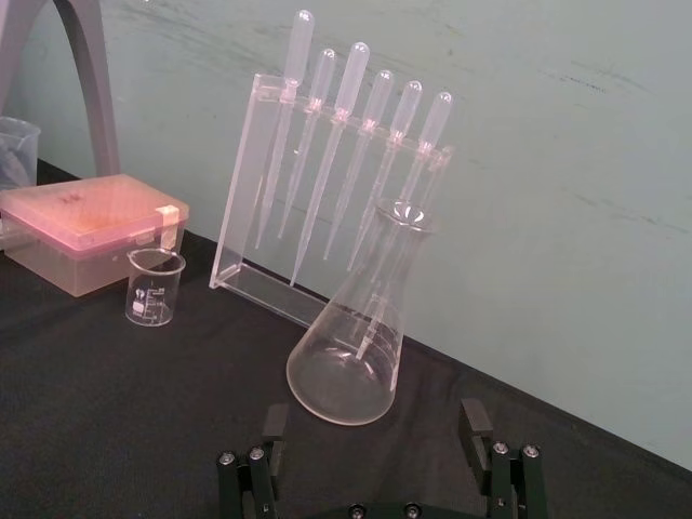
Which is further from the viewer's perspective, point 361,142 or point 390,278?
point 361,142

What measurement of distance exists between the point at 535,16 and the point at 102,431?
614 millimetres

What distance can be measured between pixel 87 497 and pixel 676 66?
26.60 inches

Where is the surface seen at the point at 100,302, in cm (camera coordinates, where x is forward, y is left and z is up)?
(32.7, 19.3, -2.8)

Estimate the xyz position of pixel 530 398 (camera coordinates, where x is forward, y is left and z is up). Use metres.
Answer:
(0.397, -0.169, -0.124)

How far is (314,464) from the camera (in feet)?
0.867

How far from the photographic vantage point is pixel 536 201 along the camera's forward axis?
586 mm

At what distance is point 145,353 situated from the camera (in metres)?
0.297

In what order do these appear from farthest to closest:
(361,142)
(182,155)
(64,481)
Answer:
(182,155) → (361,142) → (64,481)

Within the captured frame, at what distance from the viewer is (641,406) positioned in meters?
0.630

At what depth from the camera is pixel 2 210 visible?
31.6 cm

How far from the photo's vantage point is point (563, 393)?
662 millimetres

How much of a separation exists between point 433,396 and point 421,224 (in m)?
0.166

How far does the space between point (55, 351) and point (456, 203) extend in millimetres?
515

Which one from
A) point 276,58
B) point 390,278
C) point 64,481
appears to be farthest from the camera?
point 276,58

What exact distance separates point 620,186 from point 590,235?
71 millimetres

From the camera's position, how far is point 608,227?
1.858 ft

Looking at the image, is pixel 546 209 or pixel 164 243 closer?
pixel 164 243

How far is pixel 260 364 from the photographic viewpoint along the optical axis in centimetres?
32.2

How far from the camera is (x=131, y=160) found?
2.579 feet

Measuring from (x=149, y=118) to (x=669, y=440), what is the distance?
988 mm

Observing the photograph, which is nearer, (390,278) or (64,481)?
(64,481)

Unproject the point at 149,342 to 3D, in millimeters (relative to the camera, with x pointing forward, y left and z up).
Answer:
(307, 145, -55)
